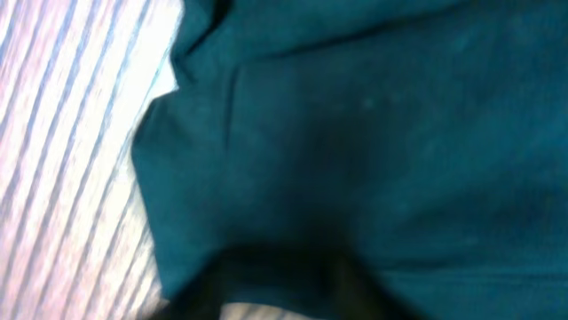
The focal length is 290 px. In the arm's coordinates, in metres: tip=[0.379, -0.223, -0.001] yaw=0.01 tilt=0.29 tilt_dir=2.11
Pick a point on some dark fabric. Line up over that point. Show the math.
Dark fabric: pixel (356, 133)
Going straight down, the gripper lands at: (284, 253)
Error right in the image ≈ 0.023 m
Error up in the image ≈ 0.043 m
Image right, in the arm's axes = (cos(yaw), sin(yaw)) = (cos(0.01), sin(0.01)) = (1.000, 0.010)
Image up, in the arm's axes = (-sin(yaw), cos(yaw)) = (-0.010, 1.000)
Move = error right * image right + error up * image up = 0.023 * (1.000, 0.010) + 0.043 * (-0.010, 1.000) = (0.023, 0.043) m
New position = tip + move = (0.379, -0.223) + (0.023, 0.043) = (0.402, -0.180) m
Distance to move = sqrt(0.023^2 + 0.043^2) = 0.049 m
Already lined up (within 0.02 m)? 0.049 >= 0.02, so no
